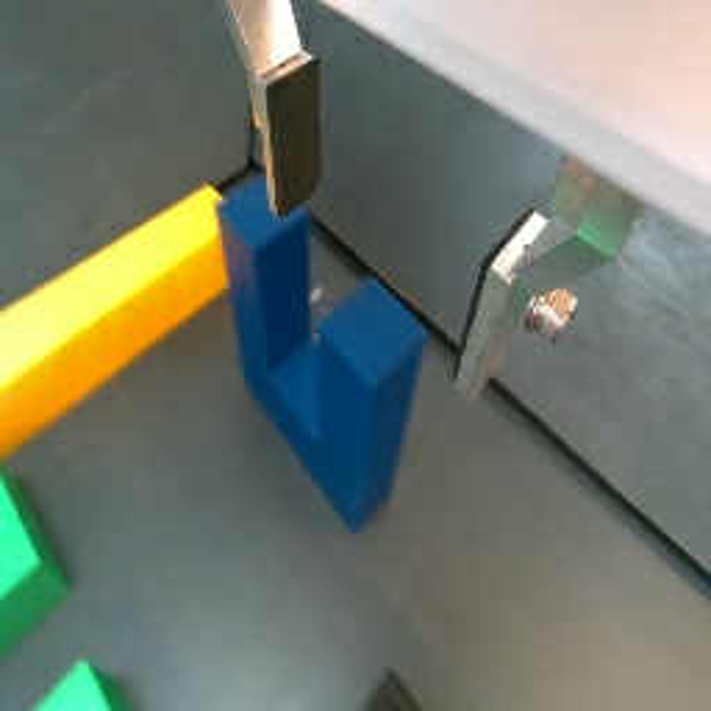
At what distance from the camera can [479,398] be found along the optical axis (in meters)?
0.27

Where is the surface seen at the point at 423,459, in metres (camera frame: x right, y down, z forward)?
(0.044, 0.044, 0.252)

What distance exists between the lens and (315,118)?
154 millimetres

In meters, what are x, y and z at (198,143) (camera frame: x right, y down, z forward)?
(-0.117, -0.127, 0.340)

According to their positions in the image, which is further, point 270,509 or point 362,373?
point 270,509

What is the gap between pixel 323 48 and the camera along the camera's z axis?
0.34 meters

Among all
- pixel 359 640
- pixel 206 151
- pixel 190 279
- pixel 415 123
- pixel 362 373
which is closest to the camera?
pixel 362 373

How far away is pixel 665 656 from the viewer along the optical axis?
0.21 metres

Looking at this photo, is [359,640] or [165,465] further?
[165,465]

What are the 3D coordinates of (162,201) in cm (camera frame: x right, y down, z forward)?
(-13.9, -8.9, 32.7)

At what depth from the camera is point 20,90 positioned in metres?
0.28

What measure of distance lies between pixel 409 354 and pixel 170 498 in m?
0.15

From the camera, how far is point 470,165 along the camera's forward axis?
0.28m

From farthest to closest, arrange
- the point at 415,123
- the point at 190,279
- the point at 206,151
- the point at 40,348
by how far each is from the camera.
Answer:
the point at 206,151 → the point at 415,123 → the point at 190,279 → the point at 40,348

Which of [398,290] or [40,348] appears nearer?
[40,348]

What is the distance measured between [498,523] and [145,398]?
21.0 centimetres

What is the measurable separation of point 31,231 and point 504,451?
31.6 centimetres

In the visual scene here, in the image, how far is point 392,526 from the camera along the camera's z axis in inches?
9.11

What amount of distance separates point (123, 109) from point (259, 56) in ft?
0.74

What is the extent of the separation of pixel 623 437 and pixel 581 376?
1.27 inches

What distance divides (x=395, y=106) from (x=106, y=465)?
0.833 ft

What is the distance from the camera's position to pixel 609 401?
0.793ft

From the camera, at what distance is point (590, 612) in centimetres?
21.5
